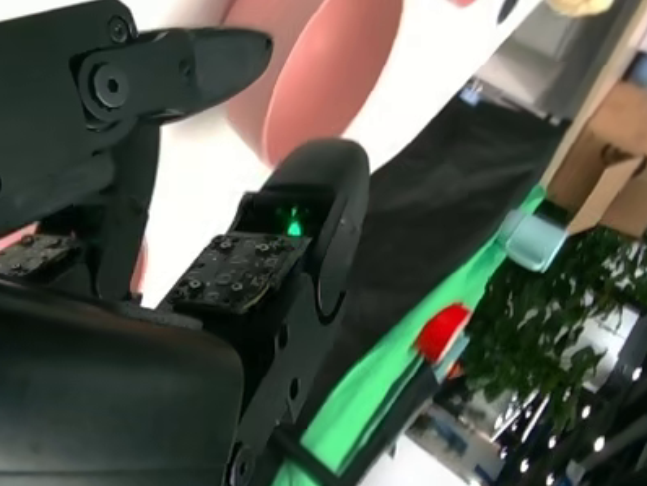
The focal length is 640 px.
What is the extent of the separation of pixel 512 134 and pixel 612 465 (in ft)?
13.86

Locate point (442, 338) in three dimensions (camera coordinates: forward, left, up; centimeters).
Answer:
(107.8, -19.1, -15.4)

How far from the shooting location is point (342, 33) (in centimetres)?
37.1

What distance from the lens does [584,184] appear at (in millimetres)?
1985

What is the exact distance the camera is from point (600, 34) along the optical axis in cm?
163.7

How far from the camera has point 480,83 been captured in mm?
1151

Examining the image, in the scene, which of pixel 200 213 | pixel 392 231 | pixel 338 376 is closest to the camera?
pixel 200 213

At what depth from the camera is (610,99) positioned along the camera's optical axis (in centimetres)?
188.0

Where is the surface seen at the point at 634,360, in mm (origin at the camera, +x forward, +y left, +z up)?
(4738, -2157, -808)

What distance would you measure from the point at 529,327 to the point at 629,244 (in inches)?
28.65

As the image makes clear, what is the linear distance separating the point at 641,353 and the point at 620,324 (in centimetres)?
76.6

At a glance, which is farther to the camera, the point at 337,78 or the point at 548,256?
the point at 548,256

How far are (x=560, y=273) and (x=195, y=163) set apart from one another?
3519 millimetres

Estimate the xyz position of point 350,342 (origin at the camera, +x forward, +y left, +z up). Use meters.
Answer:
(0.909, -0.035, -0.136)

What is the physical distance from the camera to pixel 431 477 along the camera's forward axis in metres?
2.88

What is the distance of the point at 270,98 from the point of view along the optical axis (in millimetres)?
289

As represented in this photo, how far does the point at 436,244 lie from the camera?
99.2 centimetres

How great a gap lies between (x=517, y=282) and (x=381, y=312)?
9.313 feet

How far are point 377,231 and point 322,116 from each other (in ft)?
2.00

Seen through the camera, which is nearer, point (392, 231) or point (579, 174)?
point (392, 231)

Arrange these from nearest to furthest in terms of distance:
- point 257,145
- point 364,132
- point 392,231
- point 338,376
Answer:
1. point 257,145
2. point 364,132
3. point 338,376
4. point 392,231

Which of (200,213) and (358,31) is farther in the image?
(200,213)

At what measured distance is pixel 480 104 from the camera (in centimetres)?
110.3
